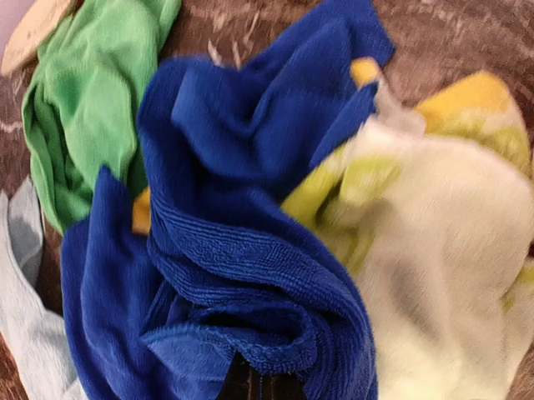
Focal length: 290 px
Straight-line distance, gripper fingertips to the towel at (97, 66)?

Approx. 222 mm.

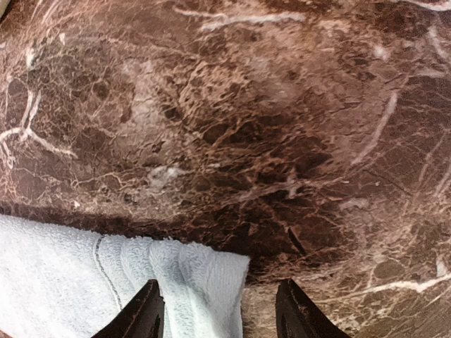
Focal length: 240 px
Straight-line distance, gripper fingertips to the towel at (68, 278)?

Approx. 100 mm.

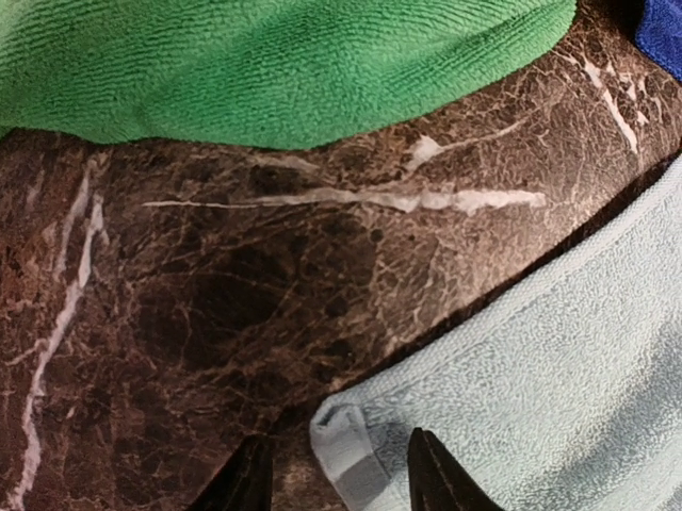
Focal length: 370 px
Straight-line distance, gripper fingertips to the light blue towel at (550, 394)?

Approx. 67 mm.

